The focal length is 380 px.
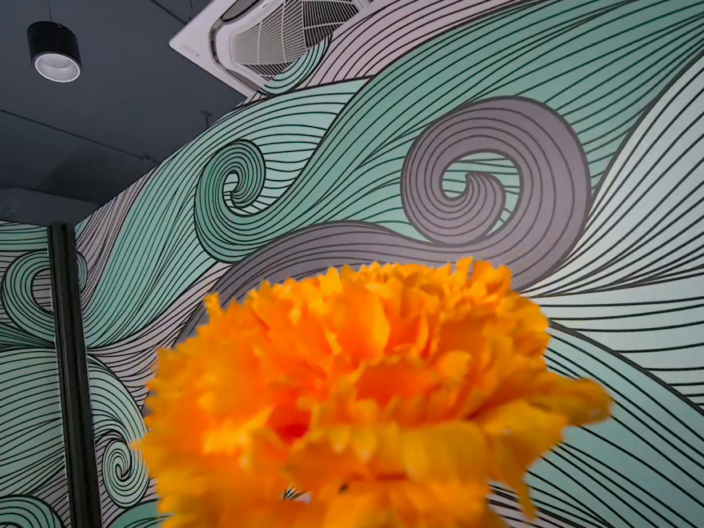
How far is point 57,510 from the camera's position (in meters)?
0.594

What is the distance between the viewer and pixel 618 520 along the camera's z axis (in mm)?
286

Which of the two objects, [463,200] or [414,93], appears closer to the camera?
[463,200]

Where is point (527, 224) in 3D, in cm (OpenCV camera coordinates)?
(15.3, -3.2, 33.3)

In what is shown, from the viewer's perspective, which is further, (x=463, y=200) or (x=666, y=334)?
(x=463, y=200)

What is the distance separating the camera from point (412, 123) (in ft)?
1.296

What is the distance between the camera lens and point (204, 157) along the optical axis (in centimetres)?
55.8

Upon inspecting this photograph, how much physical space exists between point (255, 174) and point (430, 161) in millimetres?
237

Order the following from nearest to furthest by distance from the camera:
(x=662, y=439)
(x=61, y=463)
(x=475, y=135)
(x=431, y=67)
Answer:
(x=662, y=439)
(x=475, y=135)
(x=431, y=67)
(x=61, y=463)

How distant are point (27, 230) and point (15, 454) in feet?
1.144

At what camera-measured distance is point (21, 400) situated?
1.982 ft

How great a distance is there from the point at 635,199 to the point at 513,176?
93 mm

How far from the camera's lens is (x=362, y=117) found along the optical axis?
16.83 inches

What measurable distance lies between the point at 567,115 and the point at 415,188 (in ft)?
0.462

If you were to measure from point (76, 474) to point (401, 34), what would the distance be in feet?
2.516

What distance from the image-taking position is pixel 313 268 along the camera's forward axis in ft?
1.460

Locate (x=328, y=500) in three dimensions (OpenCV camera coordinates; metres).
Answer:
(-0.005, 0.042, 0.073)

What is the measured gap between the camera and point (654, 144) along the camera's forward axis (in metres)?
0.293

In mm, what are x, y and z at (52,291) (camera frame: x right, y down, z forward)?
(-536, 47, 691)

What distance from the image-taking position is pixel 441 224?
14.68 inches

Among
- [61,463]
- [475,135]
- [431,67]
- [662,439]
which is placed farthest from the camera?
[61,463]

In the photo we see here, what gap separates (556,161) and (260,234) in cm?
33.6
